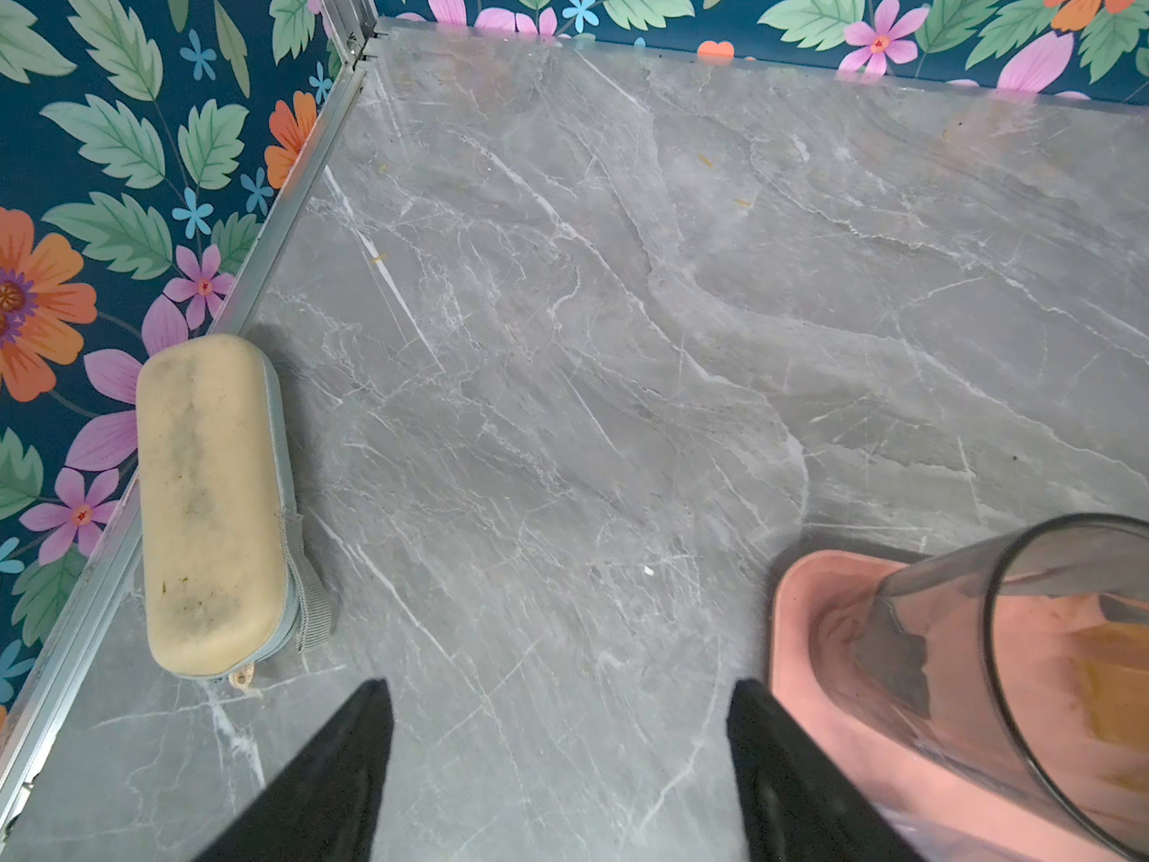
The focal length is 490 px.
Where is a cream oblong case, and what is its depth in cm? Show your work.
Location: (235, 596)
Edges: (175, 346), (248, 664)
Size in the image = sqrt((248 - 175)^2 + (664 - 346)^2) = 326 px
True size ≈ 17.3 cm
Distance from the camera = focal length * true size / size in the image = 490 * 17.3 / 326 = 26.0 cm
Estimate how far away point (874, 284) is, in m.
0.338
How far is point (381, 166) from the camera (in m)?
0.393
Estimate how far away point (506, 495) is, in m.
0.299
